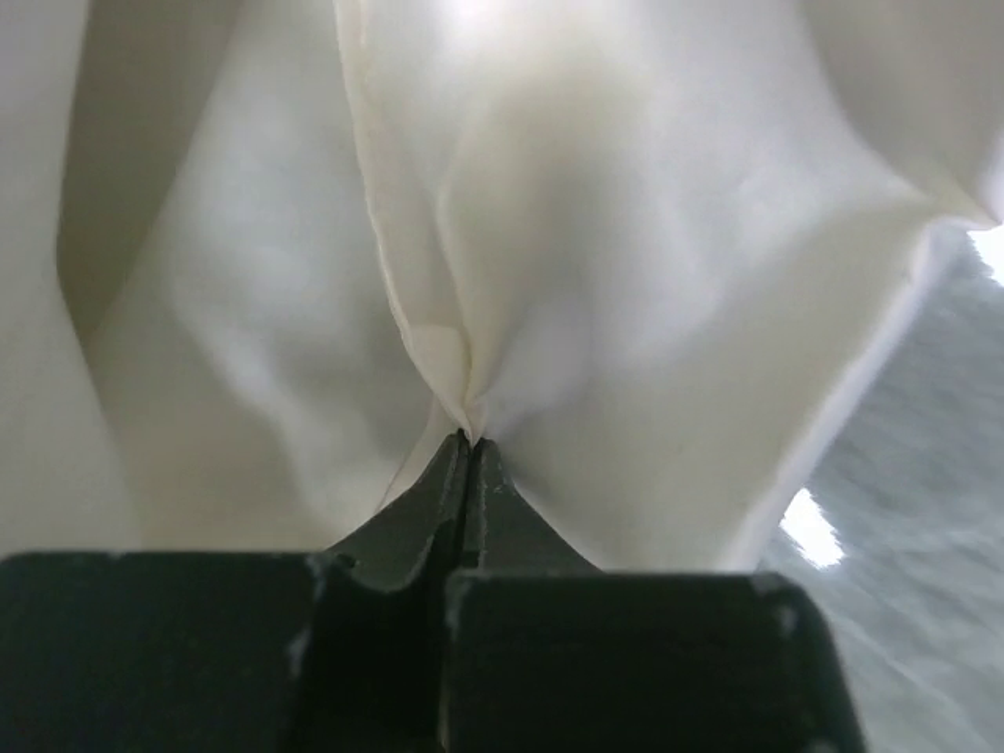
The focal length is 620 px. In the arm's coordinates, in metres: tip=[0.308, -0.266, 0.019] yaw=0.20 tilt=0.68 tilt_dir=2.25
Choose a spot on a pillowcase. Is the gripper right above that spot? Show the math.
Pillowcase: pixel (628, 237)
Spot straight below the gripper: (481, 448)
Gap right in the picture ≈ 0.032 m
Gap up in the picture ≈ 0.053 m
Picture right, in the arm's axes = (cos(yaw), sin(yaw)) = (cos(0.20), sin(0.20)) = (0.980, 0.199)
Picture up, in the arm's axes = (-sin(yaw), cos(yaw)) = (-0.199, 0.980)
Move = gap right * picture right + gap up * picture up = 0.032 * (0.980, 0.199) + 0.053 * (-0.199, 0.980) = (0.021, 0.058) m
Target = tip + move = (0.308, -0.266) + (0.021, 0.058) = (0.329, -0.208) m
Distance to move = sqrt(0.021^2 + 0.058^2) = 0.062 m
Lined up (within 0.02 m)? 0.062 >= 0.02, so no
